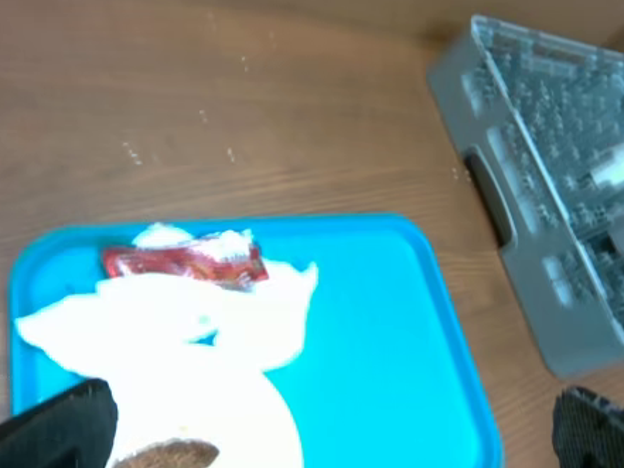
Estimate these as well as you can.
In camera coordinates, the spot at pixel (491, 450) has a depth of 18.1 inches.
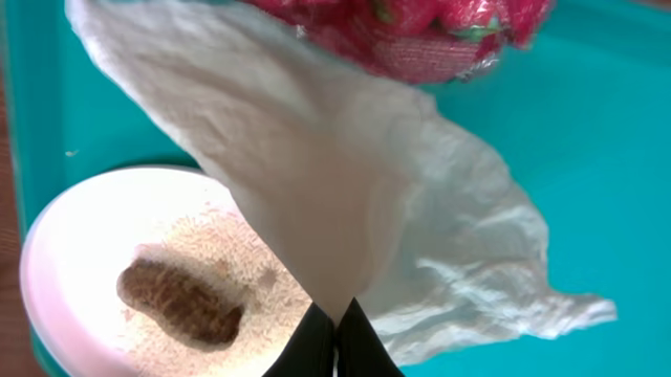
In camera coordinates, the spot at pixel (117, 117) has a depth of 6.6 inches.
